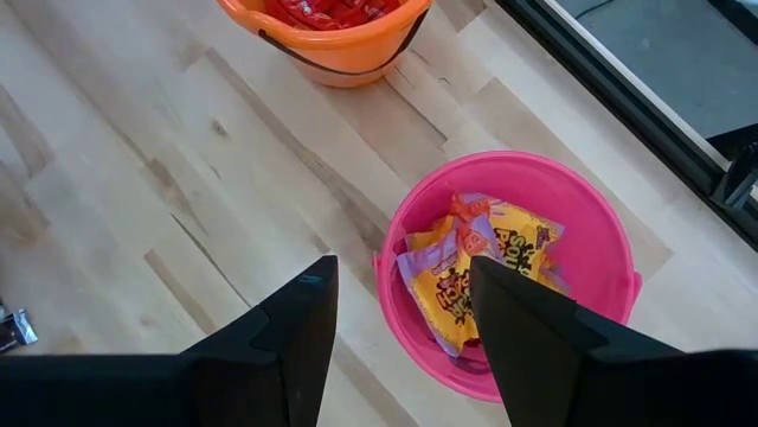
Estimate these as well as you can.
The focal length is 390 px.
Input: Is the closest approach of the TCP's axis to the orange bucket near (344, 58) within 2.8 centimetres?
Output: no
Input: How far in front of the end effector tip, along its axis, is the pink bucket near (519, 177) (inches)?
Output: 5.7 inches
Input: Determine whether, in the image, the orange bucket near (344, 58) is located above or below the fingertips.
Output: above
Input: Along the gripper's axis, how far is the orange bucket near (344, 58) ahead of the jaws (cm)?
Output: 16.4 centimetres
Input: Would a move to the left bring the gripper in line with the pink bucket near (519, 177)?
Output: no
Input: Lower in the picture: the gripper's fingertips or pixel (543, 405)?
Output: pixel (543, 405)
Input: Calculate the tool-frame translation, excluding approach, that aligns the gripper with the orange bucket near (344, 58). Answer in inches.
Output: left by 1.3 inches, up by 2.4 inches
